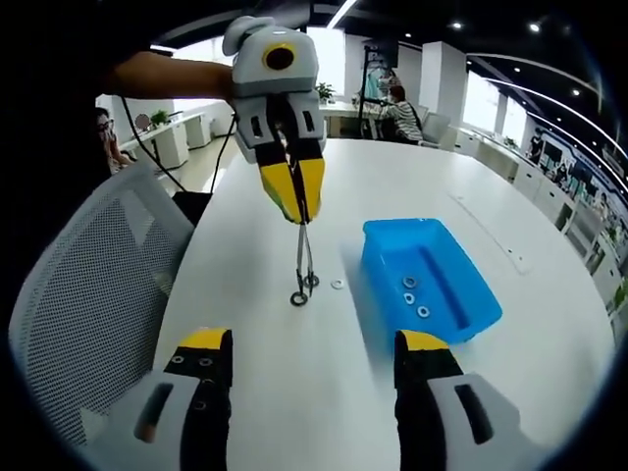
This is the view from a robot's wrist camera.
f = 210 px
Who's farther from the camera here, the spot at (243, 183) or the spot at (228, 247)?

the spot at (243, 183)

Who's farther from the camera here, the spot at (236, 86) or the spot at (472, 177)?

the spot at (472, 177)

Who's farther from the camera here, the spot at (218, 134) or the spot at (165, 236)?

the spot at (218, 134)

